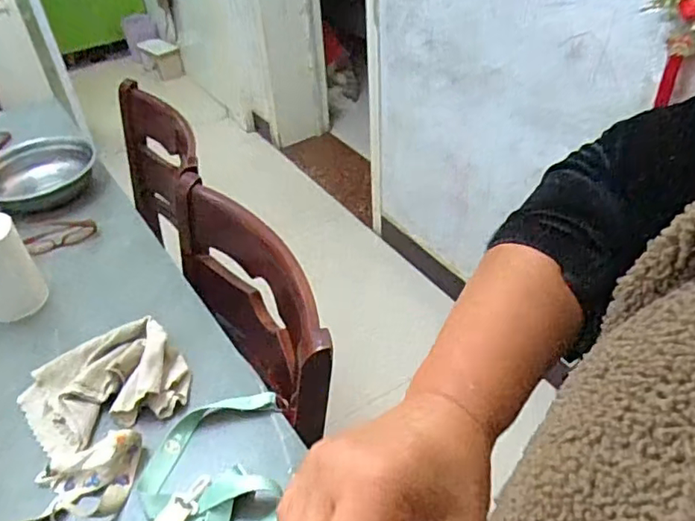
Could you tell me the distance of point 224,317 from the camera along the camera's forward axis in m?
0.86

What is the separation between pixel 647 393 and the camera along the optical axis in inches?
8.49

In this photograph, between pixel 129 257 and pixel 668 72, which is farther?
pixel 668 72

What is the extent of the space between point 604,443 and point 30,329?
0.77m

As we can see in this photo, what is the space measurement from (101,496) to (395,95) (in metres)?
1.29

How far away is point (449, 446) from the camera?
0.27 metres

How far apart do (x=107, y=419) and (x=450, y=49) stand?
1200 mm

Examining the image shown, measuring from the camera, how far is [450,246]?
1.78 meters

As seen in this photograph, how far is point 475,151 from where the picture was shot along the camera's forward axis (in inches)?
59.97

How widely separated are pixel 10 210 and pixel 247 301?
0.46 m

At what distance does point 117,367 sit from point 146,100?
1.812 ft

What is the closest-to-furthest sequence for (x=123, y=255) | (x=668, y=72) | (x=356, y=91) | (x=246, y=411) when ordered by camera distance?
1. (x=246, y=411)
2. (x=123, y=255)
3. (x=668, y=72)
4. (x=356, y=91)

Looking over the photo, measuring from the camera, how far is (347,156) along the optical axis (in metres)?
2.41

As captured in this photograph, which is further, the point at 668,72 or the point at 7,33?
the point at 7,33

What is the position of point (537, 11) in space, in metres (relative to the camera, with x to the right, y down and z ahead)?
(0.368, -0.485, 1.139)

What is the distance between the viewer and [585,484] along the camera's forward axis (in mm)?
210

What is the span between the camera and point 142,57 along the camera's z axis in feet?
8.71

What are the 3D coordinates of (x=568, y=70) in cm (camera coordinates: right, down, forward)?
(45.3, -39.1, 120.4)

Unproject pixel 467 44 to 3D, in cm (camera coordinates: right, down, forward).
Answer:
(28.2, -51.3, 137.9)

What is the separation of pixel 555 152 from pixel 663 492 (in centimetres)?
134.6

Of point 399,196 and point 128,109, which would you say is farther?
point 399,196

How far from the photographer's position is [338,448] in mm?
265

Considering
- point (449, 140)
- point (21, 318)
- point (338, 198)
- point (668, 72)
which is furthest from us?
point (338, 198)
